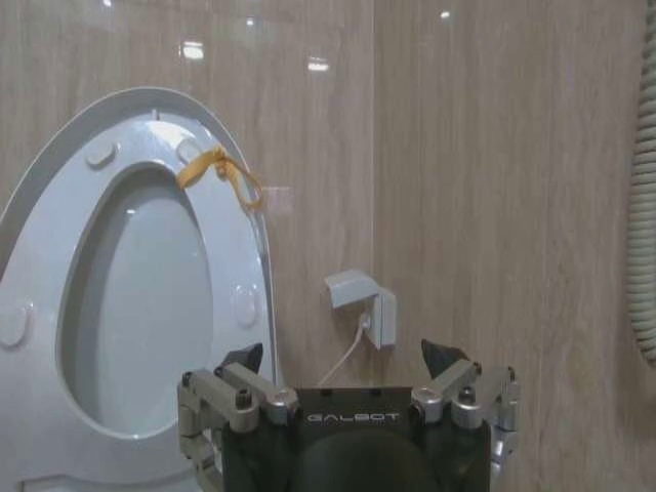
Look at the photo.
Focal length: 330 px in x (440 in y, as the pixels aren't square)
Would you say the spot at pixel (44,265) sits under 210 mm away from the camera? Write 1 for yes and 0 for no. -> 0
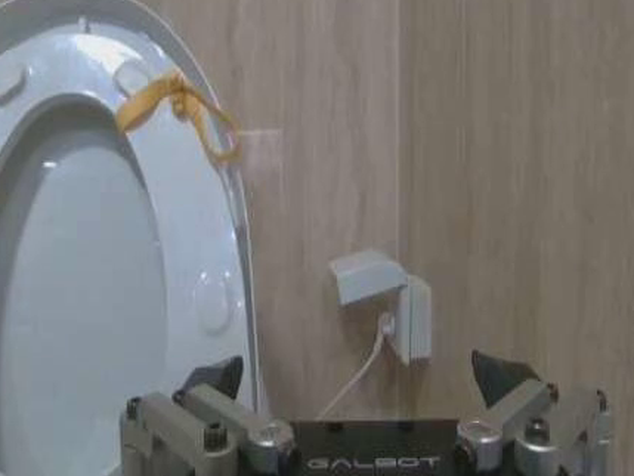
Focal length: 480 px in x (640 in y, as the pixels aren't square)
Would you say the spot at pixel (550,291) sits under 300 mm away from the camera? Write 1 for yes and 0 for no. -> 0
